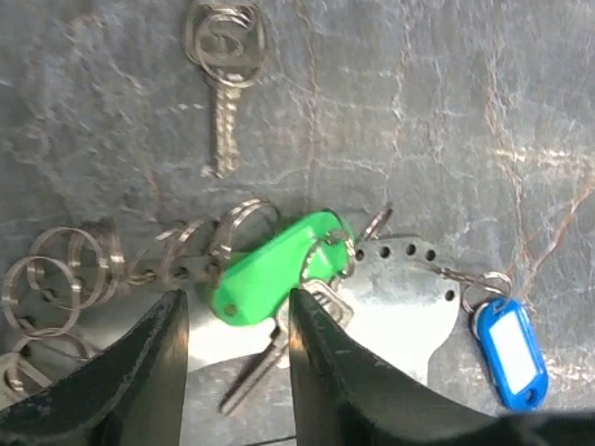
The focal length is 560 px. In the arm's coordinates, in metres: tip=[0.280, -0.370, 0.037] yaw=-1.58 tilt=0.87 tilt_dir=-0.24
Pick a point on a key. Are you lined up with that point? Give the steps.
Key: pixel (224, 22)
Spot straight below the gripper: (219, 290)
Offset right in the image ≈ 0.003 m
Offset up in the image ≈ 0.080 m
Image right, in the arm's axes = (cos(yaw), sin(yaw)) = (cos(-1.58), sin(-1.58)) = (-0.009, -1.000)
Image up, in the arm's axes = (-sin(yaw), cos(yaw)) = (1.000, -0.009)
Move = offset right × image right + offset up × image up = 0.003 × (-0.009, -1.000) + 0.080 × (1.000, -0.009) = (0.080, -0.004) m
New position = tip + move = (0.280, -0.370) + (0.080, -0.004) = (0.360, -0.374) m
Length of the move = √(0.080² + (-0.004)²) = 0.080 m
Lined up (within 0.02 m)? 0.080 ≥ 0.02, so no
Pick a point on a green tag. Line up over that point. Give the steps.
Green tag: pixel (263, 275)
Spot straight below the gripper: (219, 290)
Offset right in the image ≈ 0.013 m
Offset up in the image ≈ 0.004 m
Image right, in the arm's axes = (cos(yaw), sin(yaw)) = (cos(-1.58), sin(-1.58)) = (-0.009, -1.000)
Image up, in the arm's axes = (-sin(yaw), cos(yaw)) = (1.000, -0.009)
Move = offset right × image right + offset up × image up = 0.013 × (-0.009, -1.000) + 0.004 × (1.000, -0.009) = (0.004, -0.013) m
New position = tip + move = (0.280, -0.370) + (0.004, -0.013) = (0.284, -0.383) m
Length of the move = √(0.004² + (-0.013)²) = 0.014 m
Lined up already (within 0.02 m)? 0.014 < 0.02, so yes
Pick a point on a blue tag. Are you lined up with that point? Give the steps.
Blue tag: pixel (503, 326)
Spot straight below the gripper: (219, 290)
Offset right in the image ≈ 0.109 m
Offset up in the image ≈ -0.019 m
Image right, in the arm's axes = (cos(yaw), sin(yaw)) = (cos(-1.58), sin(-1.58)) = (-0.009, -1.000)
Image up, in the arm's axes = (-sin(yaw), cos(yaw)) = (1.000, -0.009)
Move = offset right × image right + offset up × image up = 0.109 × (-0.009, -1.000) + (-0.019) × (1.000, -0.009) = (-0.020, -0.109) m
New position = tip + move = (0.280, -0.370) + (-0.020, -0.109) = (0.260, -0.479) m
Length of the move = √((-0.020)² + (-0.109)²) = 0.111 m
Lined up (within 0.02 m)? 0.111 ≥ 0.02, so no
